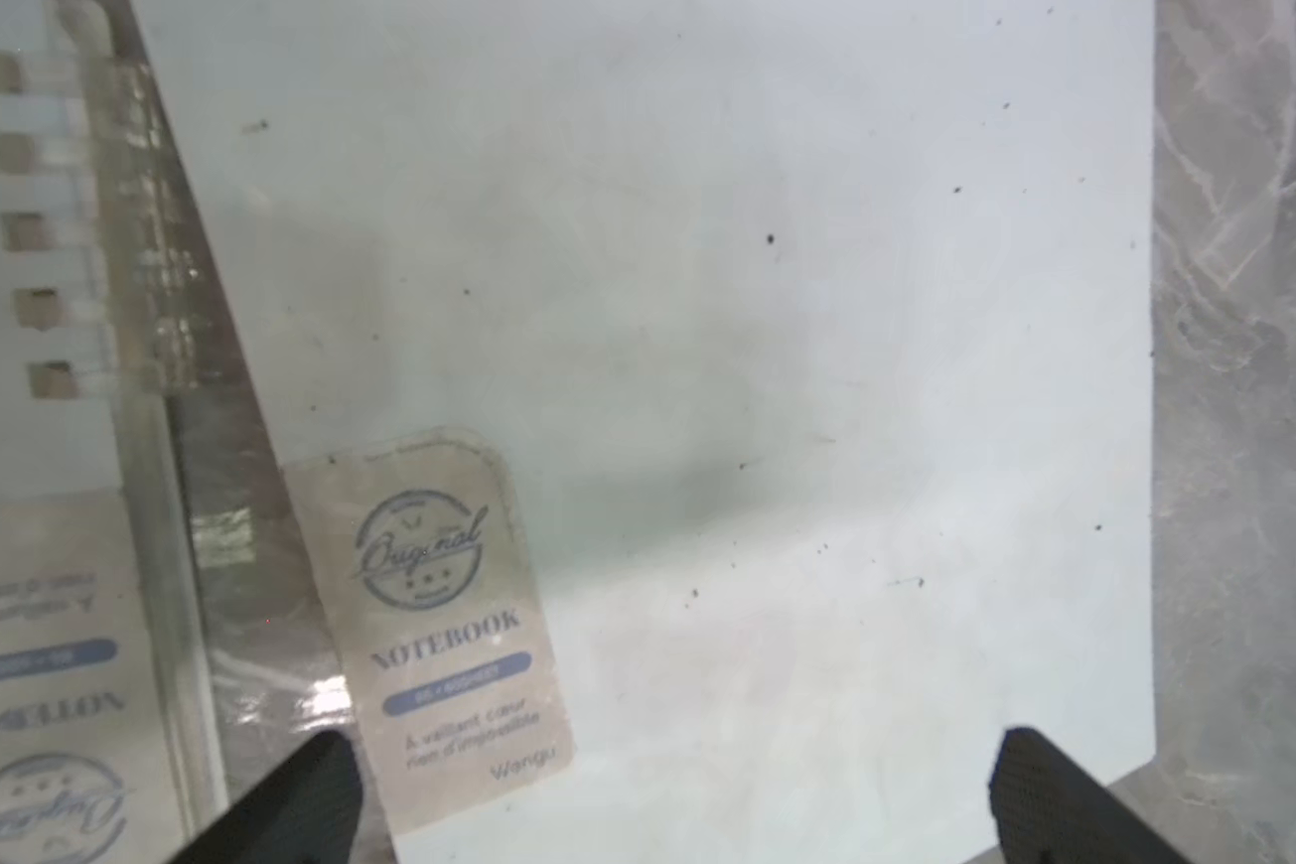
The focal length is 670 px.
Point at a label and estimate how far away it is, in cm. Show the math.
Position in the image: (406, 512)
Edge pixels: (388, 446), (490, 799)
Size in pixels = √((490 − 388)² + (799 − 446)²) = 367 px
True size ≈ 7.0 cm
Depth = focal length × true size ÷ size in pixels = 670 × 7.0 ÷ 367 = 12.8 cm
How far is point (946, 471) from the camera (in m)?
0.153
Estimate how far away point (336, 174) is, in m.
0.107
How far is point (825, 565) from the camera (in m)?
0.147
